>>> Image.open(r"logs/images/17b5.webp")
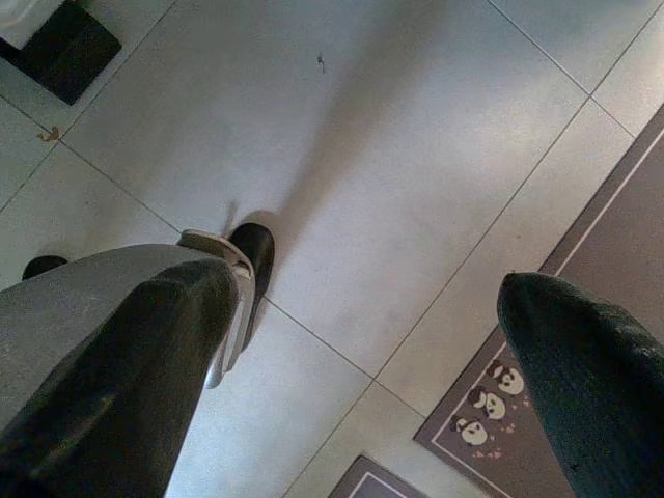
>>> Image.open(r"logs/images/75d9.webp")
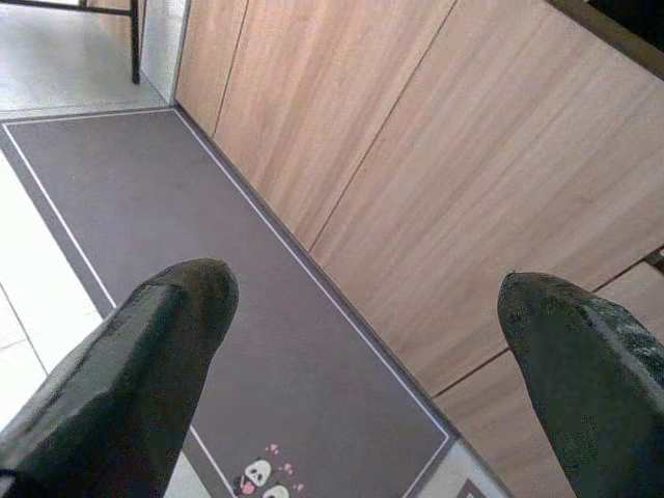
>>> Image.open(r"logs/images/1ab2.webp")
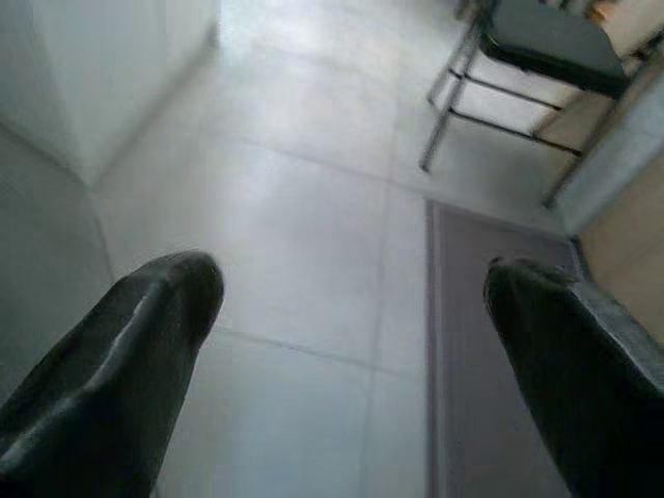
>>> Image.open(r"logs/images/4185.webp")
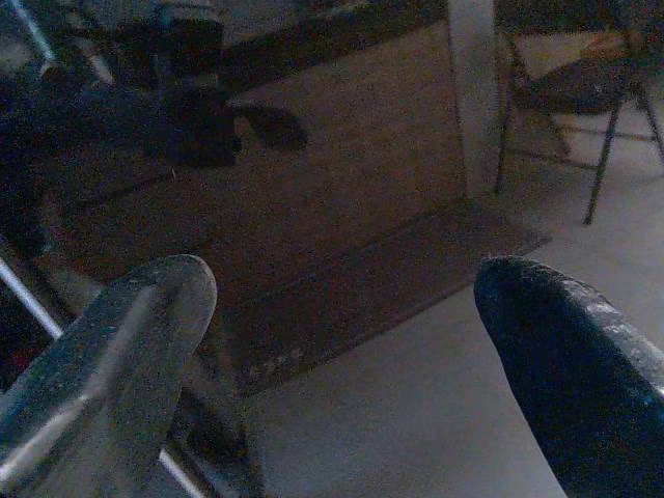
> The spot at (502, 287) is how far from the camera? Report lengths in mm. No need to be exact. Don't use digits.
Eighty-nine millimetres.
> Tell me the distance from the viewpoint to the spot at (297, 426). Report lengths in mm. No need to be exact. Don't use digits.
Eight hundred forty-eight millimetres.
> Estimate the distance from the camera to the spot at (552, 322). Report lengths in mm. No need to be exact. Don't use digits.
Seventy-one millimetres.
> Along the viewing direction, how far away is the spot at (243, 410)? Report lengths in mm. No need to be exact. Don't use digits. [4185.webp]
Eight hundred sixty-six millimetres.
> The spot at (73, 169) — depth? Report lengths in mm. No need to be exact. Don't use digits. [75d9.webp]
Nine hundred ninety-seven millimetres.
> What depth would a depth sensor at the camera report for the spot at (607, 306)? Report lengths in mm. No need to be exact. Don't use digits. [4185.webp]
Seventy-two millimetres.
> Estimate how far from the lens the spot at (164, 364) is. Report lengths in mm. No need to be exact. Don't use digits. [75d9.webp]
Sixty-seven millimetres.
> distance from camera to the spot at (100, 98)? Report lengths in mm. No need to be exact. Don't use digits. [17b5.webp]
Five hundred eighty-nine millimetres.
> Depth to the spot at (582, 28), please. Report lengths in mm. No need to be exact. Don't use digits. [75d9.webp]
Five hundred seventy millimetres.
